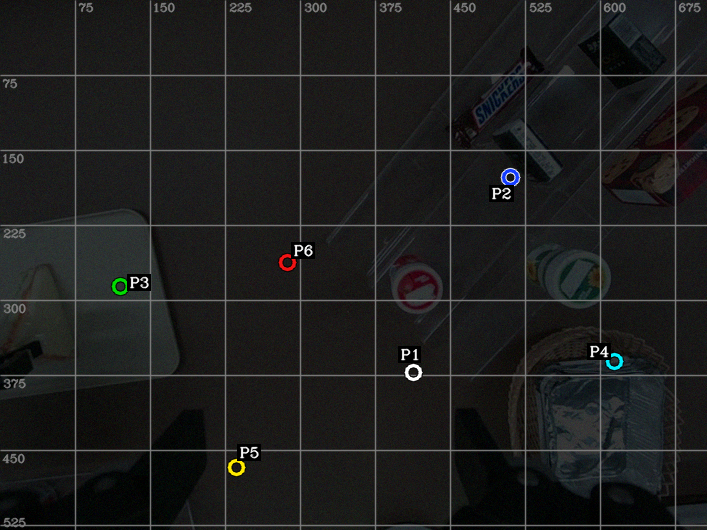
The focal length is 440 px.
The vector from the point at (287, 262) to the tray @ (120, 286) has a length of 244 mm.
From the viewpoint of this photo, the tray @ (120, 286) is 634 mm away.
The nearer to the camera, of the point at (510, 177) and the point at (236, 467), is the point at (510, 177).
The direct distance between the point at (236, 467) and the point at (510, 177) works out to 597 mm.
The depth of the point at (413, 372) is 654 mm.
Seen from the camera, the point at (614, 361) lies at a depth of 581 mm.
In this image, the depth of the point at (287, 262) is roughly 625 mm.
